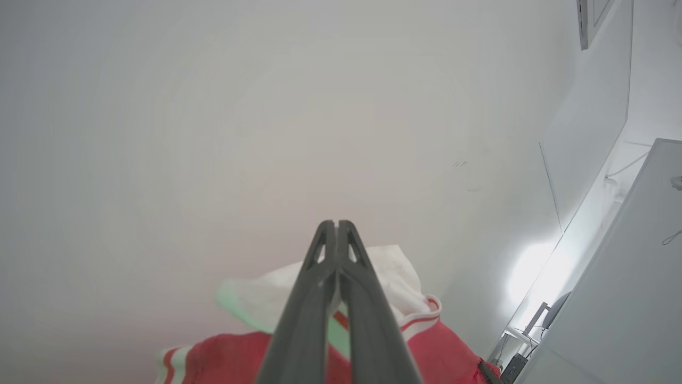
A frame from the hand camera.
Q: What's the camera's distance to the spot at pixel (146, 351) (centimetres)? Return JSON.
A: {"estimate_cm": 21.2}
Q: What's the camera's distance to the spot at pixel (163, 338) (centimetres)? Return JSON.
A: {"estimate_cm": 21.6}
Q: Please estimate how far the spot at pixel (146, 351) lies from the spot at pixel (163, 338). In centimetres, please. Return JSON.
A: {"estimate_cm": 1.6}
